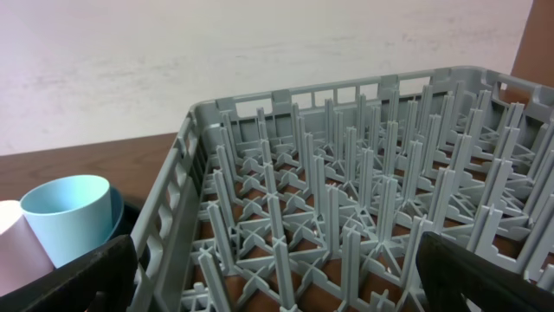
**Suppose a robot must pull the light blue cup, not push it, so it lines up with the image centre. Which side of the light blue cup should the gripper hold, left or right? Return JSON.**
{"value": "right"}

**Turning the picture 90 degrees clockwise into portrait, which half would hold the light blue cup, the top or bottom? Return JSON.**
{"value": "top"}

